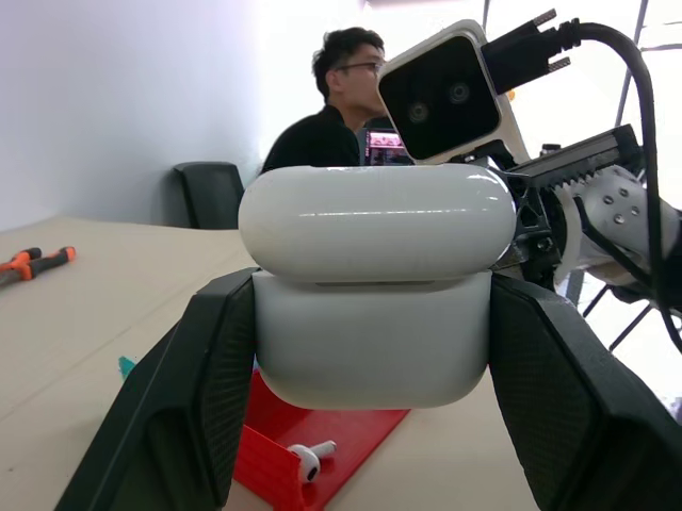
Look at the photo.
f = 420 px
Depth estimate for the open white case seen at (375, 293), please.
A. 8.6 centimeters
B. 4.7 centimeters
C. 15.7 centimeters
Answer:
A
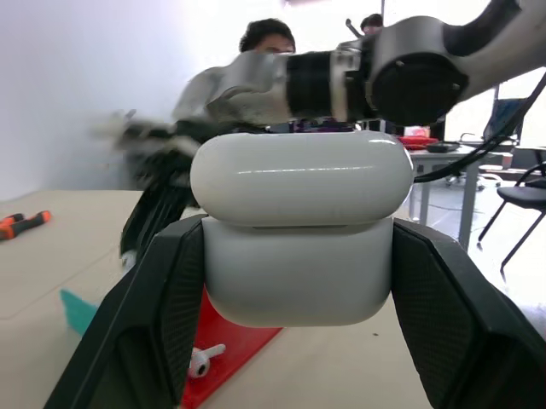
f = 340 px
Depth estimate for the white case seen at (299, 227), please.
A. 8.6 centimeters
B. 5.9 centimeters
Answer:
A
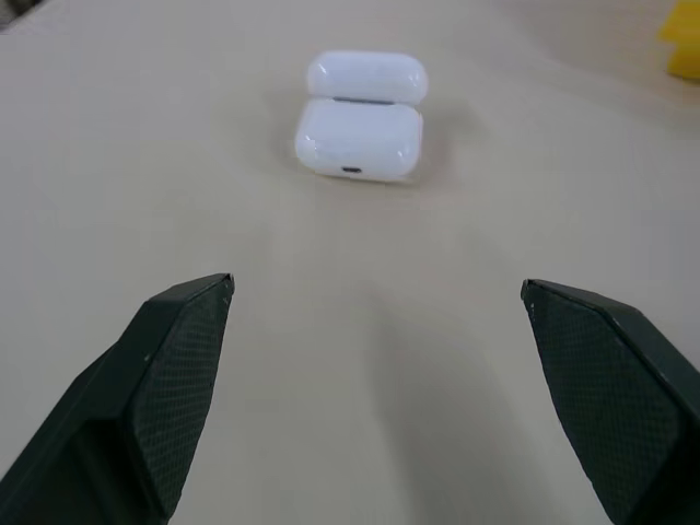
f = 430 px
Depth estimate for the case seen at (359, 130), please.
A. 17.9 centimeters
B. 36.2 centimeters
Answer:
A
